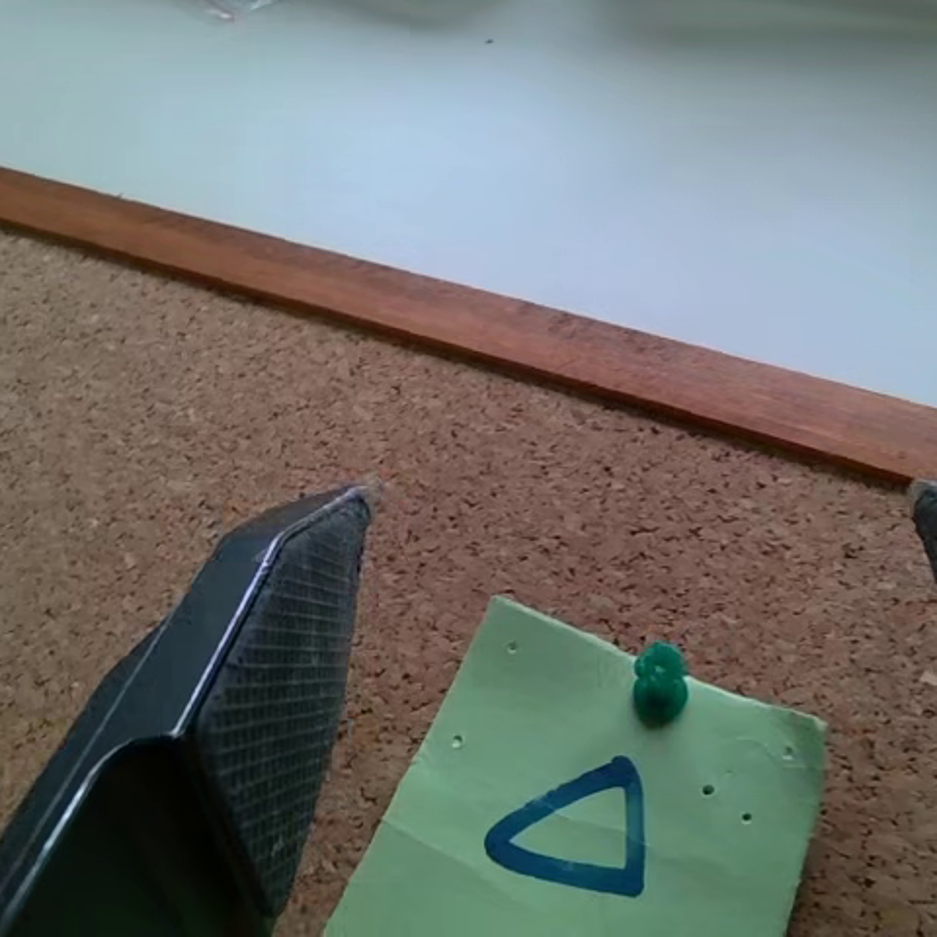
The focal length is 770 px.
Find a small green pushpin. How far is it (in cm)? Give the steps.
Location: (658, 686)
Edges: (660, 643), (660, 727)
Span in pixels = 727 - 643 = 84 px
Actual span: about 1.2 cm
Distance from the camera = focal length * actual span / span in pixels = 770 * 1.2 / 84 = 11.0 cm
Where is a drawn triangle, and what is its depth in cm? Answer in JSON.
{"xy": [596, 840], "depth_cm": 10.4}
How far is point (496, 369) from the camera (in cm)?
15.9
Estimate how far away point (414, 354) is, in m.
0.16
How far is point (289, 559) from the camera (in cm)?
7.7
